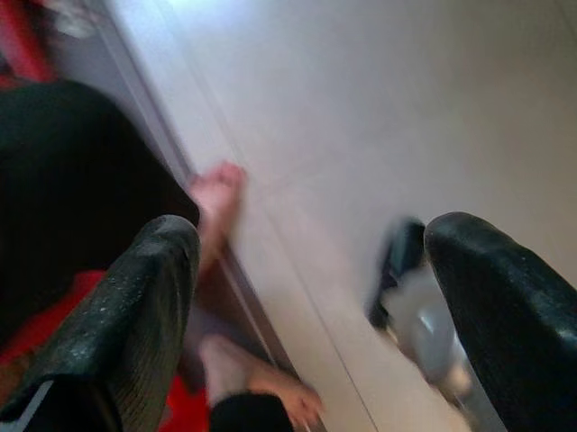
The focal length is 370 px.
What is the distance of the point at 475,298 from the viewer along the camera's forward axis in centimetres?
7.9

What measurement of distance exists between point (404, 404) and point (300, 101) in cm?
57.3

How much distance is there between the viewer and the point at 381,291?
0.613m

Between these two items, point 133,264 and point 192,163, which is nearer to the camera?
point 133,264

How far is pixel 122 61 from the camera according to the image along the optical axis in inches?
26.79

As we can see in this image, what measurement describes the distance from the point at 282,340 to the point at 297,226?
207 millimetres

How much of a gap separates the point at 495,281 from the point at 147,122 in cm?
70.5

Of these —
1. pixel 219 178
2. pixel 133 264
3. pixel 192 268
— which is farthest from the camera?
pixel 219 178

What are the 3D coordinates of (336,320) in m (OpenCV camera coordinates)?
(0.079, 0.190, 0.648)

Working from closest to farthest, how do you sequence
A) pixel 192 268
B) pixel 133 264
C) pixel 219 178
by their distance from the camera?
pixel 133 264 < pixel 192 268 < pixel 219 178

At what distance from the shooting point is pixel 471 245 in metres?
0.081

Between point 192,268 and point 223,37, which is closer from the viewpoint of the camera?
point 192,268

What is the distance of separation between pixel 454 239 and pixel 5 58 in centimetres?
68.2

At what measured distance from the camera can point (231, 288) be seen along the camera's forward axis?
671 millimetres

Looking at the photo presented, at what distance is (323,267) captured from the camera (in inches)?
25.69

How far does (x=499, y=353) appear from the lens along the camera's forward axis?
7.1cm

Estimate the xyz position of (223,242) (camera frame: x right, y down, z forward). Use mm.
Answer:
(-127, 51, 670)

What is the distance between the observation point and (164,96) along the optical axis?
0.675m

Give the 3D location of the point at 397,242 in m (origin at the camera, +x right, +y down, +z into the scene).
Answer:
(0.177, 0.047, 0.614)

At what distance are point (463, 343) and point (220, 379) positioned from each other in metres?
0.518

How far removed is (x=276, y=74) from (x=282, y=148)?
0.444 feet

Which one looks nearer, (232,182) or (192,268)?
(192,268)

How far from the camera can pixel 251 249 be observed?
0.671 metres
